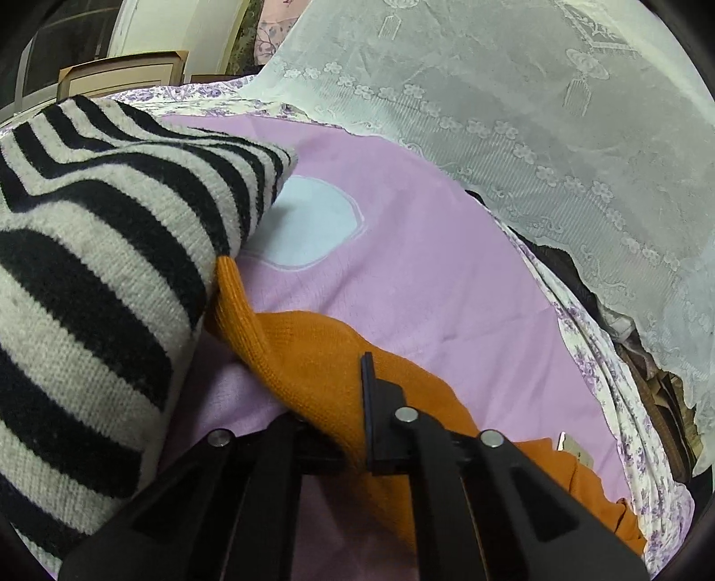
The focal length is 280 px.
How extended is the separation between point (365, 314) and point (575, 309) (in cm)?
39.1

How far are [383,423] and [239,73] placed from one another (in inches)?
61.30

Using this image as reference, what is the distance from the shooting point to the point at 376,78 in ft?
1.63

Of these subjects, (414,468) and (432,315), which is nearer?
(414,468)

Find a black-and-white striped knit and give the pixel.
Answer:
(98,277)

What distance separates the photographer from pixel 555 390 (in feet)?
0.74

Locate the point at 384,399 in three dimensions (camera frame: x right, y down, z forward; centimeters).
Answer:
(1.0, 3.6, 9.0)

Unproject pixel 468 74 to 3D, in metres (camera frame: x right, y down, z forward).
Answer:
(0.237, -0.457, 0.398)

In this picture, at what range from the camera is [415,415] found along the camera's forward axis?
78mm

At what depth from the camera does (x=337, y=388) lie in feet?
0.31

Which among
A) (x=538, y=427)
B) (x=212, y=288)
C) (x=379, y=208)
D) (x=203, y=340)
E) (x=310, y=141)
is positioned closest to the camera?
(x=212, y=288)

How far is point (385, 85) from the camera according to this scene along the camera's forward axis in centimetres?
49.8

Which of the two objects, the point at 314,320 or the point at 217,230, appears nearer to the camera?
the point at 217,230

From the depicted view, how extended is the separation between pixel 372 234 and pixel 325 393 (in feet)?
0.61

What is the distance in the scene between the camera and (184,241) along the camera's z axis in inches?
3.03

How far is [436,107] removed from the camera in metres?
0.47

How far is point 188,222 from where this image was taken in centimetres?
8.0
